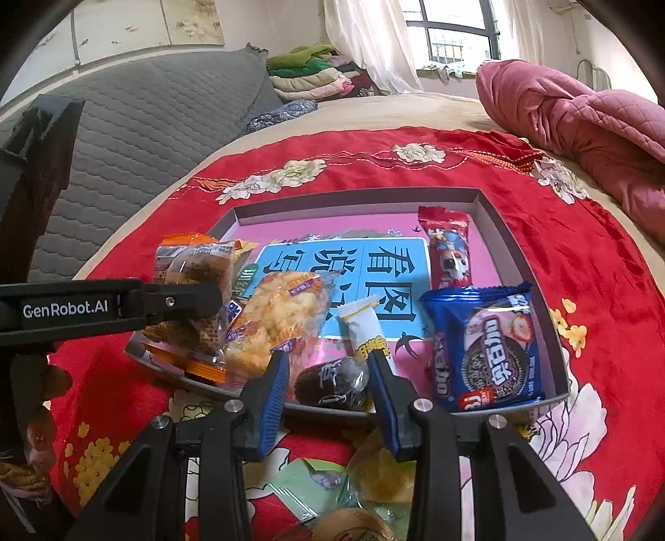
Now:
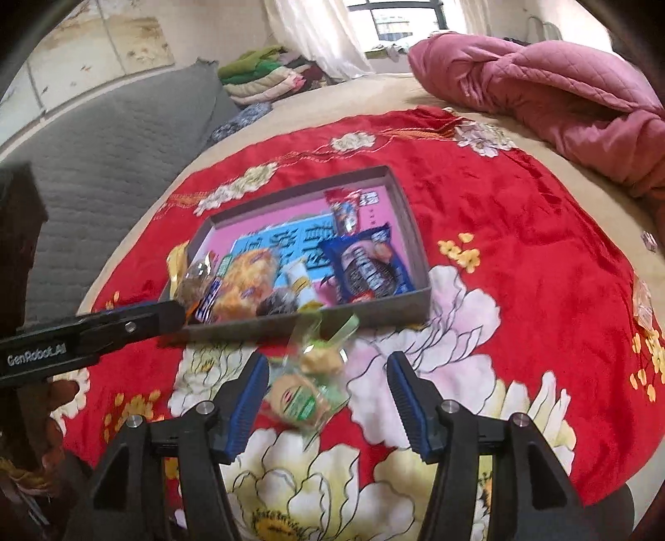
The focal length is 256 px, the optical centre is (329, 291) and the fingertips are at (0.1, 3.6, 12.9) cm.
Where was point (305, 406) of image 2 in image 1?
out of view
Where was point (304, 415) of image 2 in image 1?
out of view
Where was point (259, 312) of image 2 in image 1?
[301, 388]
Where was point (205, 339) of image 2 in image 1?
[203, 394]
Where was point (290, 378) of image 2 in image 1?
[351, 515]
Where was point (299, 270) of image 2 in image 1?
[371, 322]
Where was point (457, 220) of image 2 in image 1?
[559, 280]
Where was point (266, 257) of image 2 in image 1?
[316, 289]
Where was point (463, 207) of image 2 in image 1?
[564, 264]
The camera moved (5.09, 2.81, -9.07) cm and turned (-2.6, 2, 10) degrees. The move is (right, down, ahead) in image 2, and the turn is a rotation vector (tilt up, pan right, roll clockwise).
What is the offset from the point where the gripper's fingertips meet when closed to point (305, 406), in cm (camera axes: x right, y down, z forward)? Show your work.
In image 1: out of view, so can't triangulate
Estimated depth ≈ 16.0 cm
Right of the camera ≈ -1.7 cm
Down from the camera ≈ 7.8 cm
Offset = (right, down, depth) − fingertips = (-1.7, 7.8, 16.0) − (0.1, 3.6, 12.9) = (-1.8, 4.2, 3.1) cm
Would the fingertips close on that exact spot? no
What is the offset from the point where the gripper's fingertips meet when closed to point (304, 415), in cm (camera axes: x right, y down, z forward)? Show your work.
In image 1: out of view, so can't triangulate
Estimated depth ≈ 15.6 cm
Right of the camera ≈ -1.7 cm
Down from the camera ≈ 8.3 cm
Offset = (right, down, depth) − fingertips = (-1.7, 8.3, 15.6) − (0.1, 3.6, 12.9) = (-1.8, 4.7, 2.7) cm
Would the fingertips close on that exact spot? no
